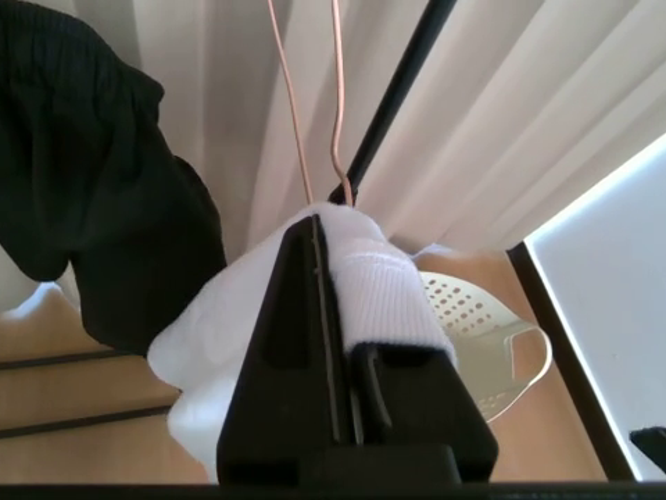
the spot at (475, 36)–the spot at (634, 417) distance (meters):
1.138
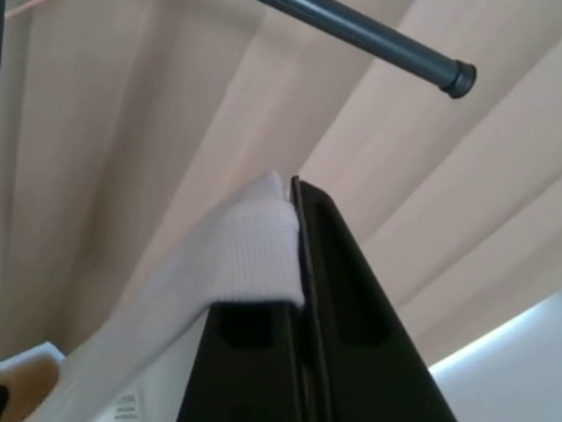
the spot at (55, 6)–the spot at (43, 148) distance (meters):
0.229
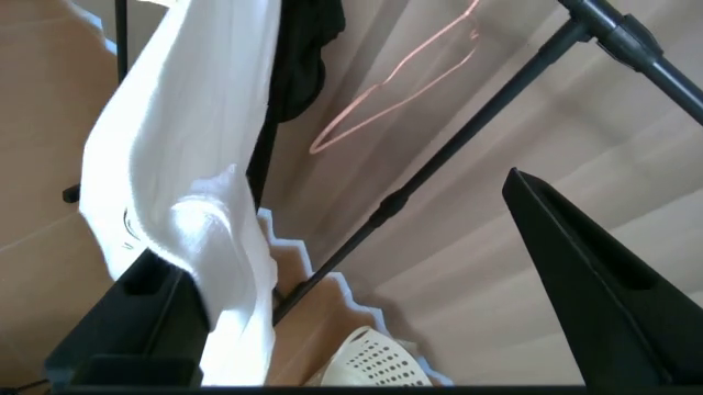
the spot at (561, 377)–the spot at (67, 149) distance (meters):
1.743
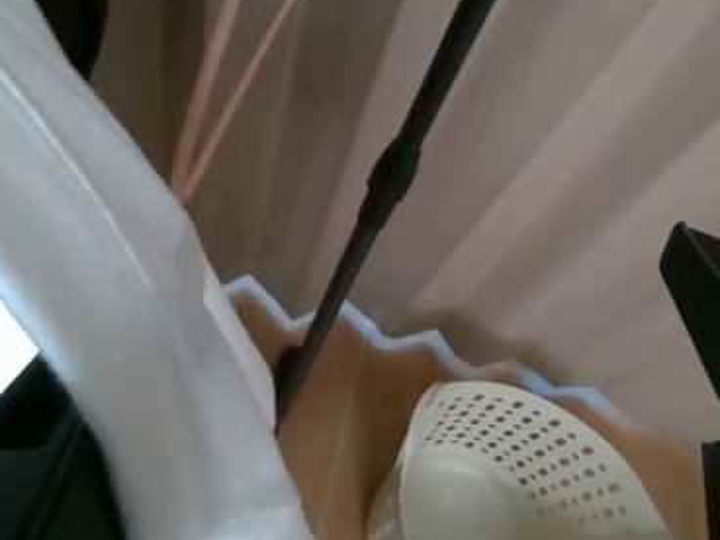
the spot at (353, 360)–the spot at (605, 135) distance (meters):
0.738
